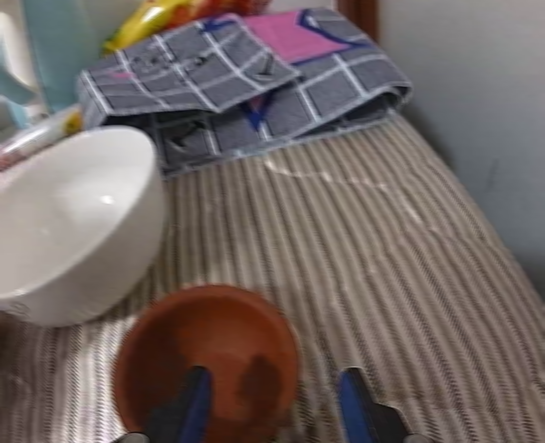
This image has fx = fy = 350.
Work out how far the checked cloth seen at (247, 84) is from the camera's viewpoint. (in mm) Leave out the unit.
262
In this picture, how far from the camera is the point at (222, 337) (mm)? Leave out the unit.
135
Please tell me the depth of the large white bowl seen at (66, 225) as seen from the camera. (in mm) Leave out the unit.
191
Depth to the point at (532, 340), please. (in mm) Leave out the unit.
130
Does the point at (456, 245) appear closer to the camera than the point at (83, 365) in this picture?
No
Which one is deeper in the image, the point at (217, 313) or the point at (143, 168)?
point at (143, 168)
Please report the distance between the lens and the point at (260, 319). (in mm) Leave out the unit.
128
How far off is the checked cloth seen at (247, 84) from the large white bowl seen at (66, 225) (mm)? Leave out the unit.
169
